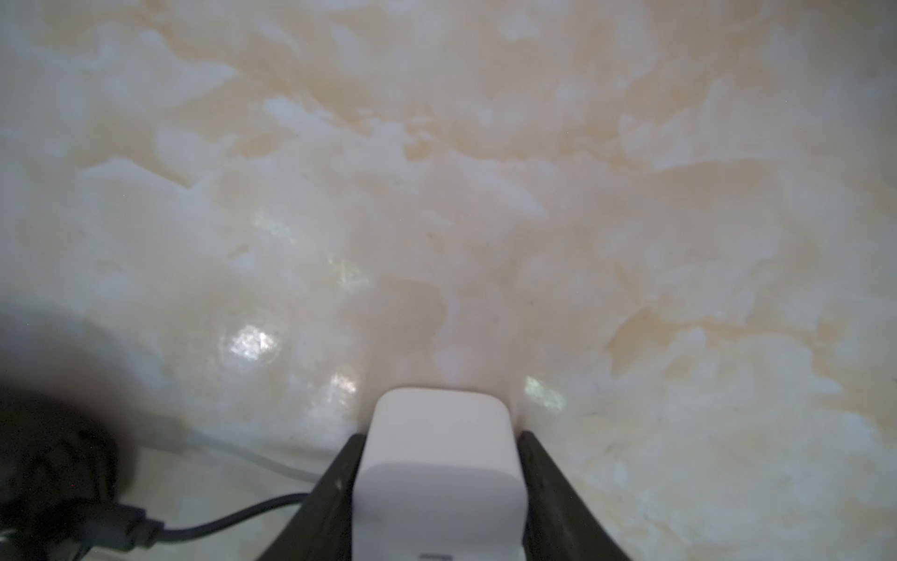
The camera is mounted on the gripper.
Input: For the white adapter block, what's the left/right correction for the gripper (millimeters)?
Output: 1 millimetre left
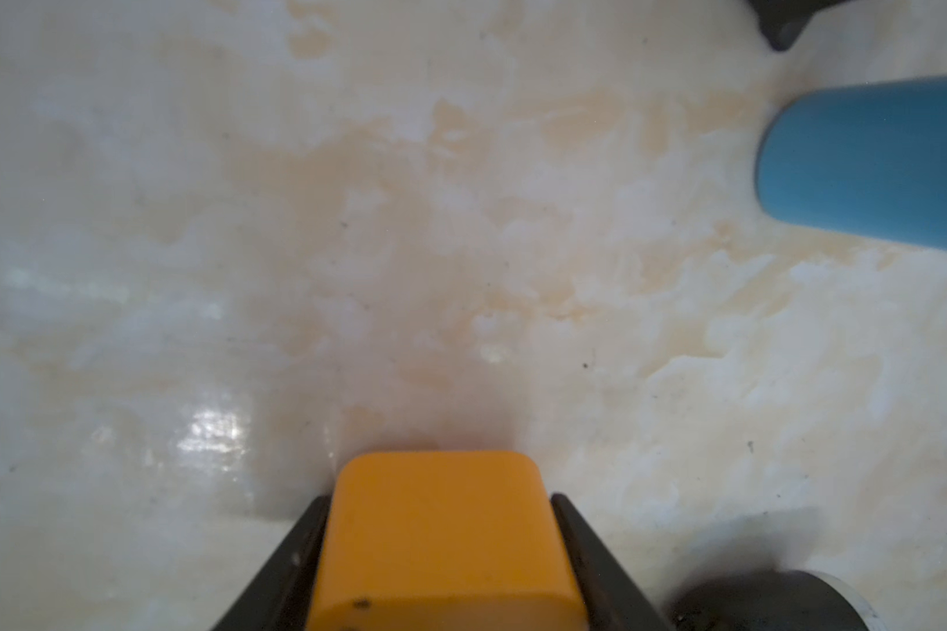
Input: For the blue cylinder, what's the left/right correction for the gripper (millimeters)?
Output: 82 millimetres right
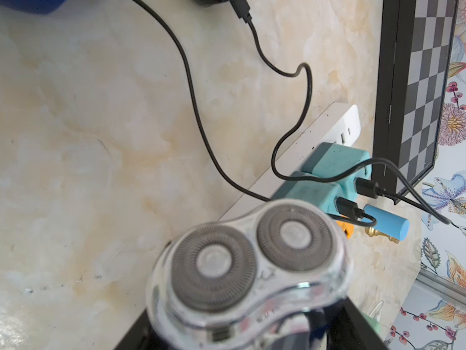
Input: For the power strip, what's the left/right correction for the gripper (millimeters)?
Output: 83 millimetres right
